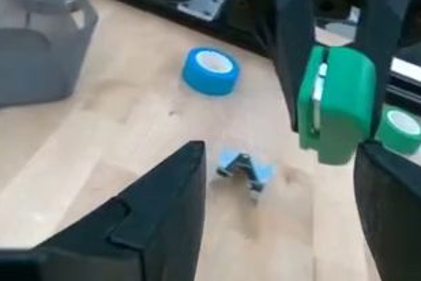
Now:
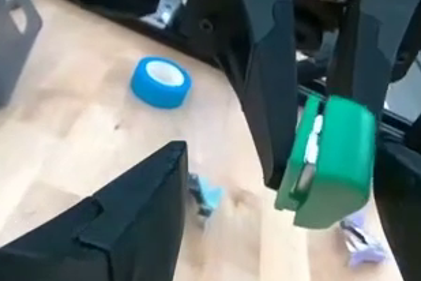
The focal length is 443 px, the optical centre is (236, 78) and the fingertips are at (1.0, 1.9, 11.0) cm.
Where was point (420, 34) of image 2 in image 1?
out of view
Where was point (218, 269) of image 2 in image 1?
[273, 240]
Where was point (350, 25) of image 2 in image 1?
out of view
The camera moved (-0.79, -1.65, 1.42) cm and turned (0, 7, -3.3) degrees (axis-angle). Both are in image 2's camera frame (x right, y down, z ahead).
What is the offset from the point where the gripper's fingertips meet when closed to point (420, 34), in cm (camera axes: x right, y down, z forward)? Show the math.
Match in image 1: out of view, so can't triangulate
Depth by eye ≈ 15.3 cm
Right of the camera = (x − centre x) × depth ÷ focal length = (420 − 236) × 15.3 ÷ 443 = 6.4 cm
Down from the camera = (y − centre y) × depth ÷ focal length = (34 − 78) × 15.3 ÷ 443 = -1.5 cm
From the fingertips = (right, down, depth) − fingertips = (6.4, -1.5, 15.3) − (1.0, 1.9, 11.0) = (5.4, -3.4, 4.3) cm
If I closed now, would that point be between the fingertips? no
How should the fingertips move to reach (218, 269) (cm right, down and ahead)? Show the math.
Match in image 1: (273, 240)
Lens distortion: small
With the camera's turn undone = (273, 240) rotated by (0, -7, 3.3) degrees = (209, 240)
Parallax in y = 240 − 269 = -29 px
Pixels from centre = 240 − 78 = 162 px
Depth = (focal length × move down − pixels from centre × move ahead) ÷ parallax = (443 × (-1.65) − 162 × 1.42) ÷ (-29) = (-730.95 − 230.04) ÷ (-29) = -960.99 ÷ (-29) = 33.1 cm
Right of the camera = (x − centre x) × depth ÷ focal length = (218 − 236) × 33.1 ÷ 443 = -1.3 cm
Down from the camera = (y − centre y) × depth ÷ focal length = (269 − 78) × 33.1 ÷ 443 = 14.3 cm
From the fingertips = (right, down, depth) − fingertips = (-1.3, 14.3, 33.1) − (1.0, 1.9, 11.0) = (-2.3, 12.4, 22.1) cm
If I closed now, would that point be between the fingertips? no
